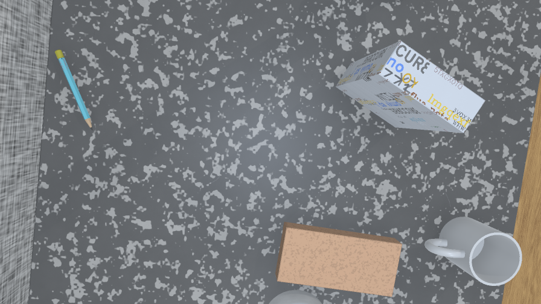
sensor-to-mug located at 487,255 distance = 58 cm
3D distance between pixel 250,228 and the mug located at 487,255 = 32 cm
pixel 345,273 z distance from camera = 55 cm
